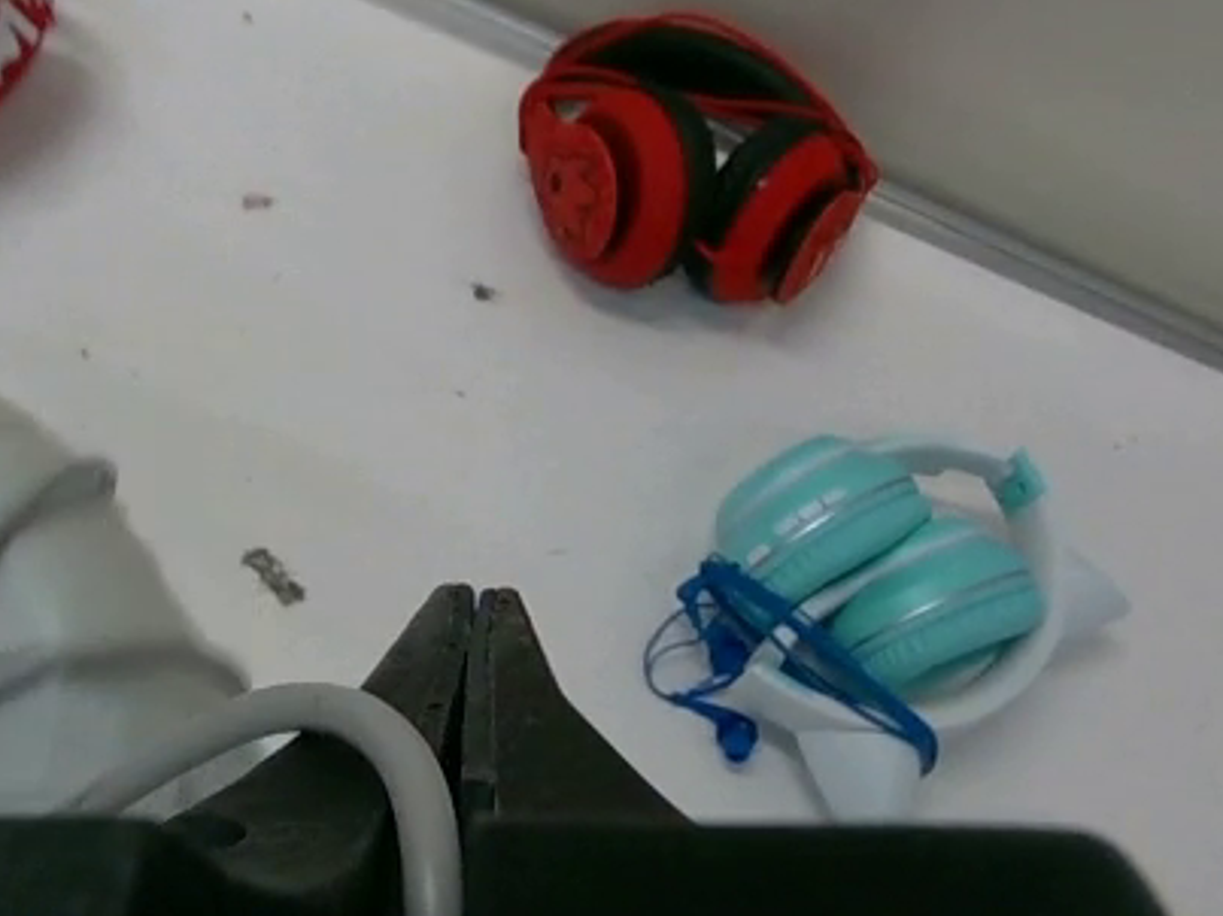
Which would you need a bigger bag to carry, the oval earcup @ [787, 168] or the red headphones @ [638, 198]?
=> the red headphones
Which word should go in the gap of 'in real life, the oval earcup is ___ than the red headphones', bigger or smaller?
=> smaller
